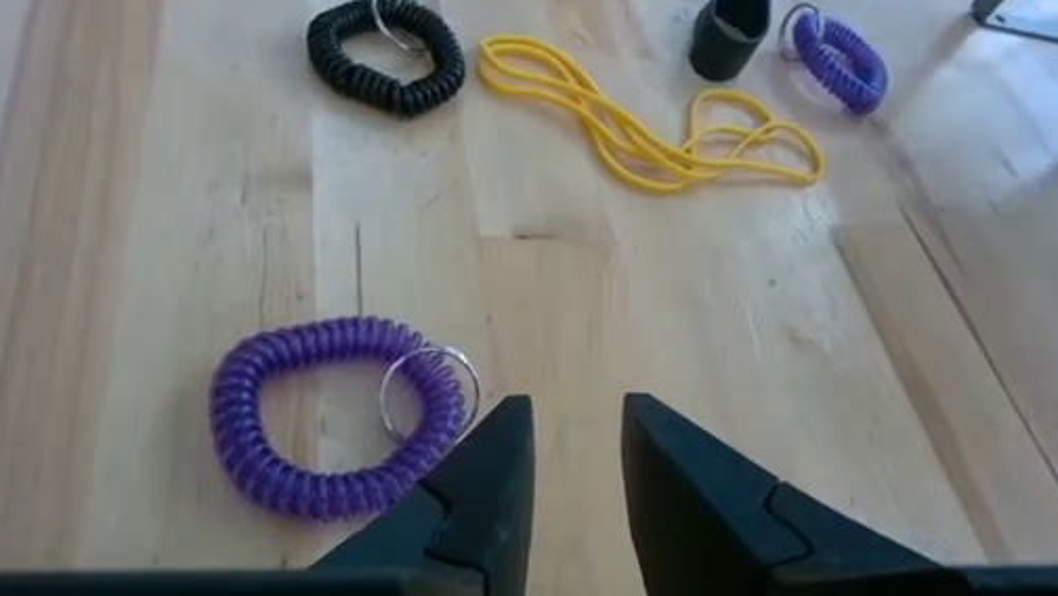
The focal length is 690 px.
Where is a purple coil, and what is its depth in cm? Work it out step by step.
Location: (847, 66)
Edge pixels: (798, 18), (881, 101)
Span in the image = √((881 - 798)² + (101 - 18)²) = 117 px
Real span ≈ 5.1 cm
Depth = focal length · real span / span in the image = 690 · 5.1 / 117 = 30.1 cm
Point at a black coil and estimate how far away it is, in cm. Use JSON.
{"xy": [355, 80], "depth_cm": 20.9}
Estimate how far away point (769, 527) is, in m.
0.065
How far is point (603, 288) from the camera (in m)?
0.204
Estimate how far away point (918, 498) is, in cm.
20.2
